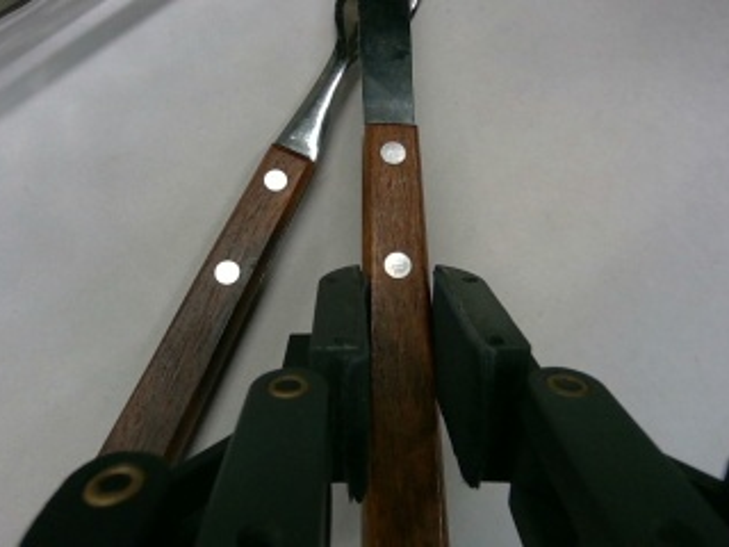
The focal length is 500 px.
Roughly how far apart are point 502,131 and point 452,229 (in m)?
0.036

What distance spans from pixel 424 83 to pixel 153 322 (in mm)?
103

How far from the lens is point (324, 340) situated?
0.240 ft

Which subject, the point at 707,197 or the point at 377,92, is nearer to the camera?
the point at 377,92

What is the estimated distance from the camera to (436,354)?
0.289ft

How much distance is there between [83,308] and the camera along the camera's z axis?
12.2 cm

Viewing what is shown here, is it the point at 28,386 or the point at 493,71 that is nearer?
the point at 28,386

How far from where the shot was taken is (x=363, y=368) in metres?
0.071

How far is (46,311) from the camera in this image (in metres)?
0.121

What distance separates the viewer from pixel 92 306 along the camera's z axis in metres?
0.123

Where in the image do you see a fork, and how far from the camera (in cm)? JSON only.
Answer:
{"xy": [251, 245], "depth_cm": 10.3}

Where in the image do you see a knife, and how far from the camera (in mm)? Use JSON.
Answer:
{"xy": [395, 263], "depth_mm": 92}

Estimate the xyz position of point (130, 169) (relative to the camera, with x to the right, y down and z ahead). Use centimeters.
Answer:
(-6.4, -2.8, 13.3)

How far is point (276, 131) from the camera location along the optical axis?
0.140 meters

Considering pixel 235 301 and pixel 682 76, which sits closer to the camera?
pixel 235 301

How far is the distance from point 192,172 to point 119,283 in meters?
0.035

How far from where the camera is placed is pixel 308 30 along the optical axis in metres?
0.150

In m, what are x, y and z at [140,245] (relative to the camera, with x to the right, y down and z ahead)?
(-0.059, -0.007, 0.128)
